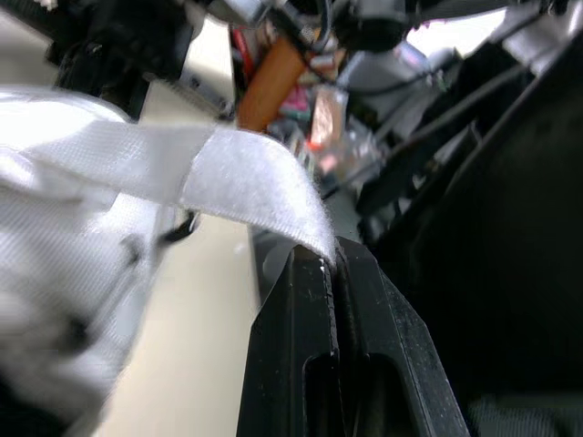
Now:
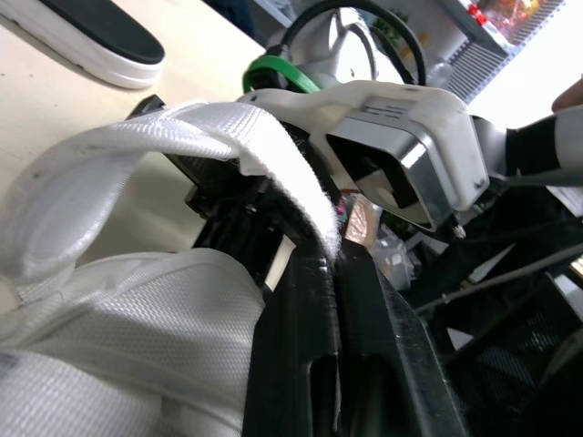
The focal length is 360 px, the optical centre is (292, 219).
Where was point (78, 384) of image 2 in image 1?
out of view
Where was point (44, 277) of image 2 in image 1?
out of view
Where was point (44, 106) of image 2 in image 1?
out of view
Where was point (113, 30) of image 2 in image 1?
out of view
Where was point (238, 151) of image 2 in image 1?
moved
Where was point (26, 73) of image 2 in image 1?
out of view
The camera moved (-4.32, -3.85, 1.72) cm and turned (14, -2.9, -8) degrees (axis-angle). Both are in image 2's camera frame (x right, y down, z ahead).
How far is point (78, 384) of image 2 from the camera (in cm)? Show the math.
Match in image 1: out of view, so can't triangulate
Depth by eye ~ 7.2 cm
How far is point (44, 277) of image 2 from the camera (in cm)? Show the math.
Match in image 1: out of view, so can't triangulate
Depth by eye ~ 8.9 cm
